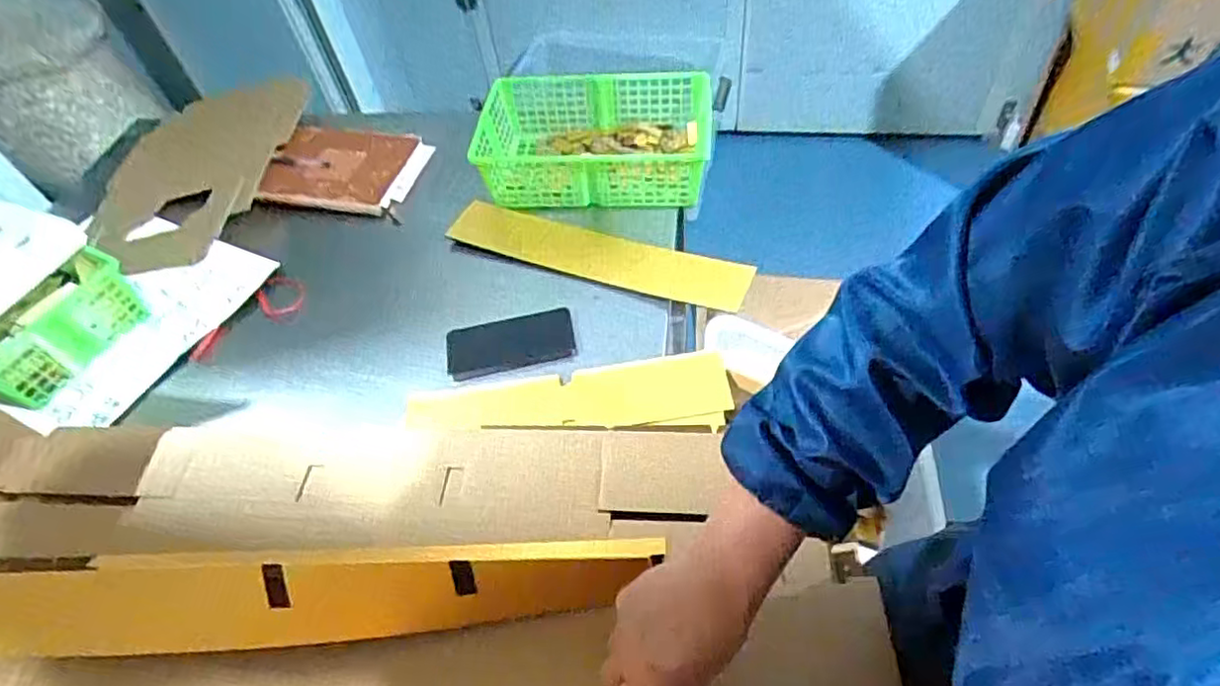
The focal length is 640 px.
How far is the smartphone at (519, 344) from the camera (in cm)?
80.2
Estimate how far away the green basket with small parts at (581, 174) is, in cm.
96.8
